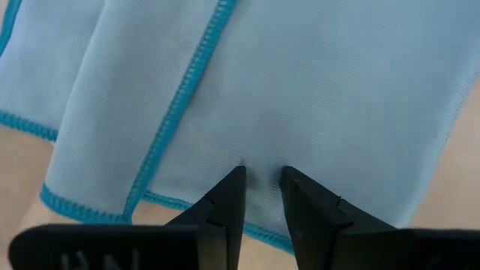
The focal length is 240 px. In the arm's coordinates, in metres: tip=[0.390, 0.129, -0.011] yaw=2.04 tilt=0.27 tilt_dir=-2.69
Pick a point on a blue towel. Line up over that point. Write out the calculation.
Blue towel: pixel (175, 89)
Spot straight below the gripper: (264, 179)
Offset right in the picture ≈ -0.038 m
Offset up in the picture ≈ 0.040 m
Picture right, in the arm's axes = (cos(yaw), sin(yaw)) = (cos(2.04), sin(2.04)) = (-0.452, 0.892)
Picture up, in the arm's axes = (-sin(yaw), cos(yaw)) = (-0.892, -0.452)
Move = offset right × picture right + offset up × picture up = -0.038 × (-0.452, 0.892) + 0.040 × (-0.892, -0.452) = (-0.019, -0.052) m
New position = tip + move = (0.390, 0.129) + (-0.019, -0.052) = (0.371, 0.077) m
Distance to move = √((-0.019)² + (-0.052)²) = 0.055 m
Lined up before moving (within 0.02 m)? 0.055 ≥ 0.02, so no
